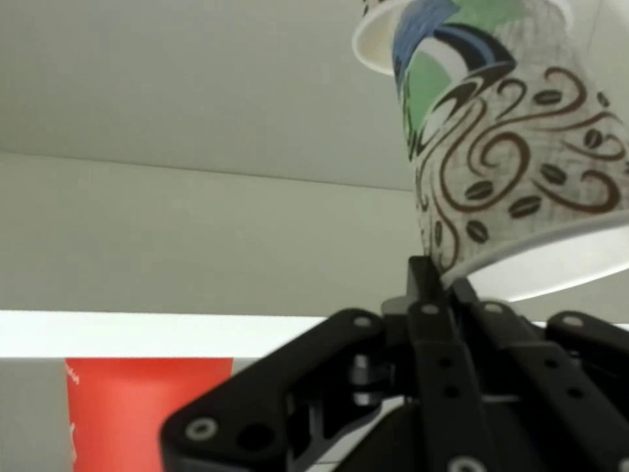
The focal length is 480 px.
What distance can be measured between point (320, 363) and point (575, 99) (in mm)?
109

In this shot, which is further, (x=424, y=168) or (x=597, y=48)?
(x=597, y=48)

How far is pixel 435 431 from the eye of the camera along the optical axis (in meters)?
0.074

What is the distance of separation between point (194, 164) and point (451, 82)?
1.104ft

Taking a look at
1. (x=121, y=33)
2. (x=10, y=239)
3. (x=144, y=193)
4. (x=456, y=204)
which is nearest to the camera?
(x=456, y=204)

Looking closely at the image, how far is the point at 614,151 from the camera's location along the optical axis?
0.130m

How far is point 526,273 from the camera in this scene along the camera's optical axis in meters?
0.187

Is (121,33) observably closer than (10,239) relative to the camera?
No

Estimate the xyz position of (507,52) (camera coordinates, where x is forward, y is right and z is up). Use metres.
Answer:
(0.152, 0.062, 0.059)

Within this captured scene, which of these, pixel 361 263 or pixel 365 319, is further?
pixel 361 263

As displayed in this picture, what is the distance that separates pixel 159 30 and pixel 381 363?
39.5cm

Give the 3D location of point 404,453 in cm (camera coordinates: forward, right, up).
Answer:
(8.1, 1.5, -3.7)

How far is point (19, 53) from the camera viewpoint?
410mm

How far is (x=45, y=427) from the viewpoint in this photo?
559mm

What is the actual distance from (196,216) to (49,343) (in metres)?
0.142

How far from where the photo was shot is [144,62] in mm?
427

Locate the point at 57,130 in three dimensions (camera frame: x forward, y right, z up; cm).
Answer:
(43.0, -22.0, 9.1)

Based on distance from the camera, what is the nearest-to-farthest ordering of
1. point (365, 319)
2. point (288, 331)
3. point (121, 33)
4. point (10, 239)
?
1. point (365, 319)
2. point (288, 331)
3. point (10, 239)
4. point (121, 33)

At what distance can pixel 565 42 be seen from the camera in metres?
0.155

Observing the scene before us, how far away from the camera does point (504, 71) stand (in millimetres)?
150

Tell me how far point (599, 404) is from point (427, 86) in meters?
0.119

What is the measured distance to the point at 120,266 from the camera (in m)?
0.226

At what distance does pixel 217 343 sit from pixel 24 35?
355mm
